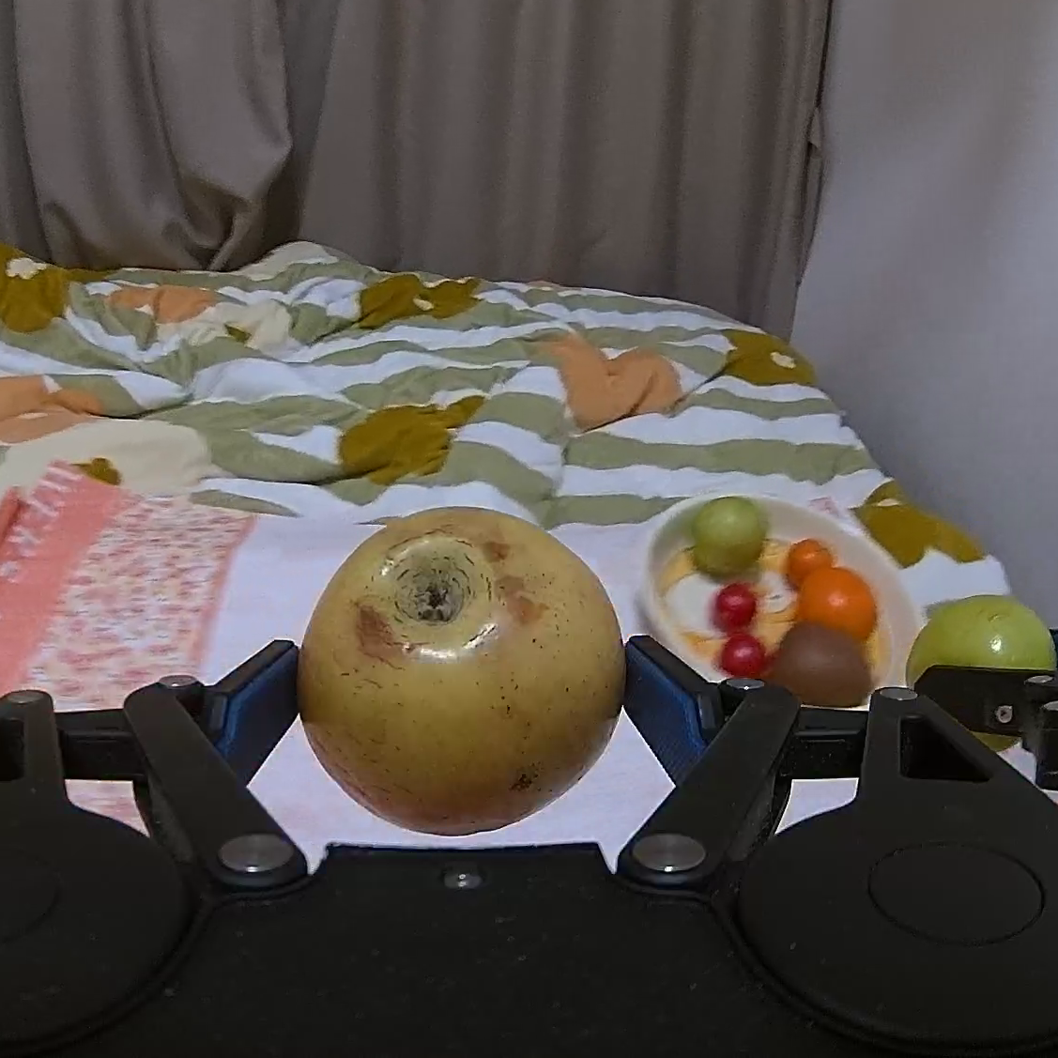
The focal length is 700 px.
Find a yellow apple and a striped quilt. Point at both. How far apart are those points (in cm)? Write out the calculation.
Yellow apple: at (464, 649), depth ≈ 11.7 cm
Striped quilt: at (302, 382), depth ≈ 93.9 cm
Offset in the image plane ≈ 28.4 cm
Depth offset = 93.9 − 11.7 = 82.2 cm
Distance = √(offset in the image plane² + depth offset²) = √(28.4² + 82.2²) = 87.0 cm
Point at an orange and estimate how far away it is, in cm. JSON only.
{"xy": [835, 598], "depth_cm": 37.8}
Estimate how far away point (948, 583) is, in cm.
58.7
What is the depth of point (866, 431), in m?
1.148
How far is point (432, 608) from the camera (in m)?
0.122
